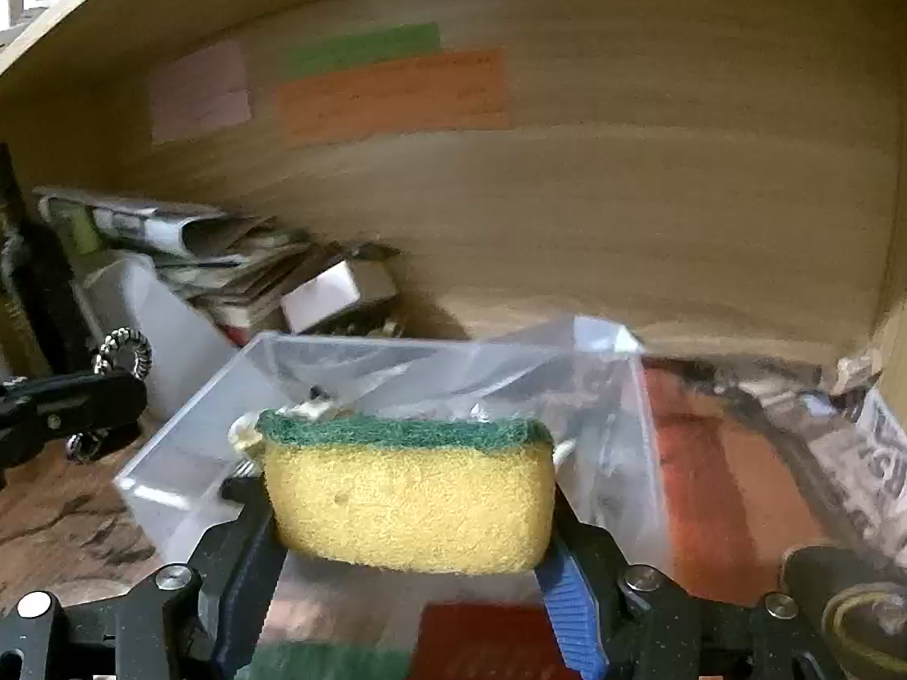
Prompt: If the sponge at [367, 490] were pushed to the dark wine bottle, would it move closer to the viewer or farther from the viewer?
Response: Farther

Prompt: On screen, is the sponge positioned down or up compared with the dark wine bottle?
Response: Down

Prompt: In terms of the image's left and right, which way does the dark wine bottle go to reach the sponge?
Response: Right

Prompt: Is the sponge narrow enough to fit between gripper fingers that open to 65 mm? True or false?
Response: True

